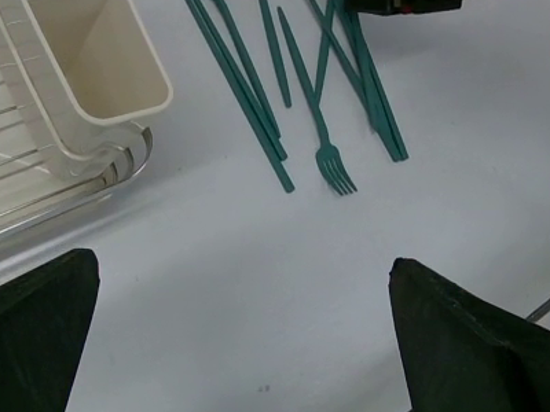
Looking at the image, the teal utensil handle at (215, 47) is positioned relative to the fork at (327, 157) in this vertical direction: up.
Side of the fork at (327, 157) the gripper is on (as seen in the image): left
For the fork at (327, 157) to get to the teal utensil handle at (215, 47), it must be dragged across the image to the left.
